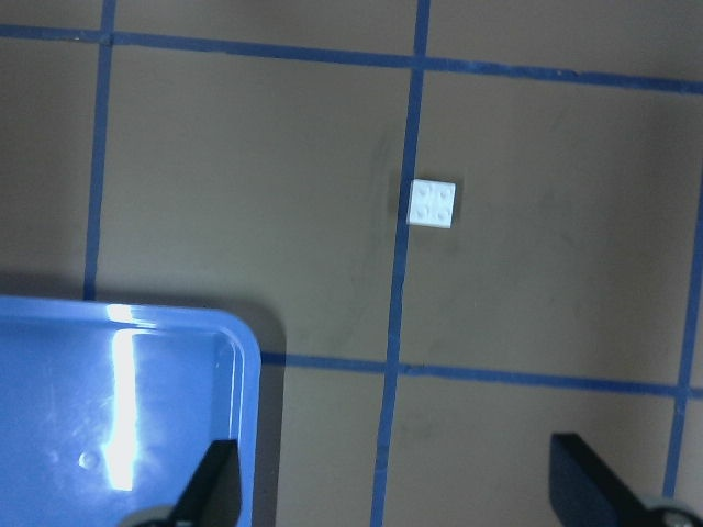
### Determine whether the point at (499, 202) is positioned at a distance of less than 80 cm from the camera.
Yes.

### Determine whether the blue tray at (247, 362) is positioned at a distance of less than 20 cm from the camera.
No.

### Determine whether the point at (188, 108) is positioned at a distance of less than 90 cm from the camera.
Yes.

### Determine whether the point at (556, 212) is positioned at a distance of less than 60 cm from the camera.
Yes.

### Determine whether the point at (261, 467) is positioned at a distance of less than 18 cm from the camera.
No.

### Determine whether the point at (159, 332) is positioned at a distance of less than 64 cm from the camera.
Yes.

